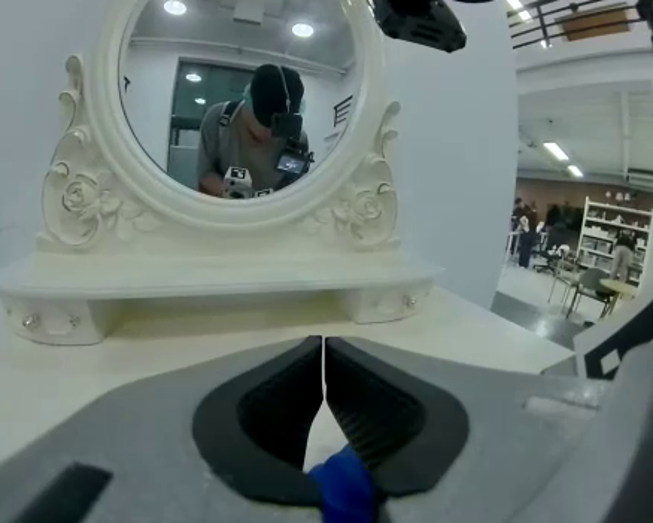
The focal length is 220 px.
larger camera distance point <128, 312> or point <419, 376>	point <128, 312>
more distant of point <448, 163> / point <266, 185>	point <448, 163>
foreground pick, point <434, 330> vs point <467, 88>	point <434, 330>
